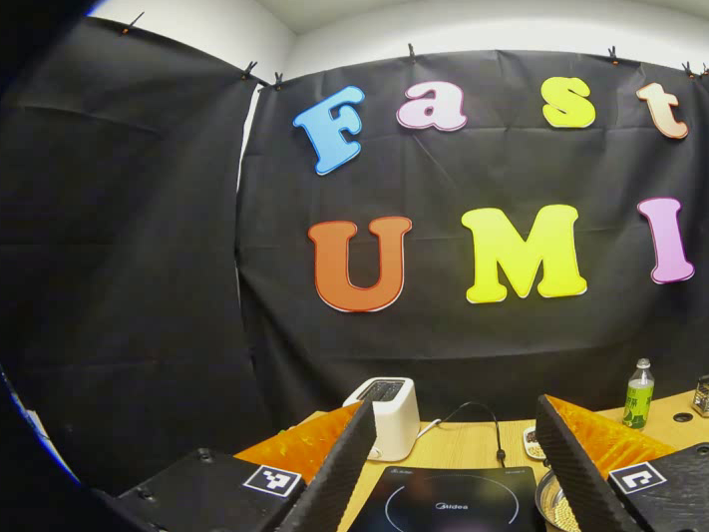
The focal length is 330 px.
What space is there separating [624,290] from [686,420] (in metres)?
0.465

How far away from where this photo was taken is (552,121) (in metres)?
0.775

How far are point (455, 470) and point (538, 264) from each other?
2.133 ft

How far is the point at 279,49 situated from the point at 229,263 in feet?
5.187

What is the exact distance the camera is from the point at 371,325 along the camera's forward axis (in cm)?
91.6

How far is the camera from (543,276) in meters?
0.766

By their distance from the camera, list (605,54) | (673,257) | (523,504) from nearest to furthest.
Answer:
(523,504) < (673,257) < (605,54)

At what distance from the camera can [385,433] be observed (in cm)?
54.5

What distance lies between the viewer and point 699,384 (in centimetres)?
35.2

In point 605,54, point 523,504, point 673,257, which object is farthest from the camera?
point 605,54

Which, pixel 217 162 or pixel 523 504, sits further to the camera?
pixel 217 162

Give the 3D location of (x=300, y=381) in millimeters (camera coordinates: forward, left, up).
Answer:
(941, 191, -400)

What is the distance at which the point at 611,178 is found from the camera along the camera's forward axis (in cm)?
69.6

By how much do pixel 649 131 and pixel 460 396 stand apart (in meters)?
1.181

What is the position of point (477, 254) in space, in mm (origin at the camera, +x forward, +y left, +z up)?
(837, -338, 38)

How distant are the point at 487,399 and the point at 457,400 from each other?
0.085 meters

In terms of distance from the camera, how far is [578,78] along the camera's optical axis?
73.9cm

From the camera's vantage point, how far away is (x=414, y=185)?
90.6 centimetres

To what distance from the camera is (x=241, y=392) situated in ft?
2.783

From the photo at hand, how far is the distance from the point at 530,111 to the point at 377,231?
662 millimetres

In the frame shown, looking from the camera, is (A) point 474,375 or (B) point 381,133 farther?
(B) point 381,133

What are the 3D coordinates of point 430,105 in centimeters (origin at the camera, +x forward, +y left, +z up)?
(90.5, -20.7, 59.8)
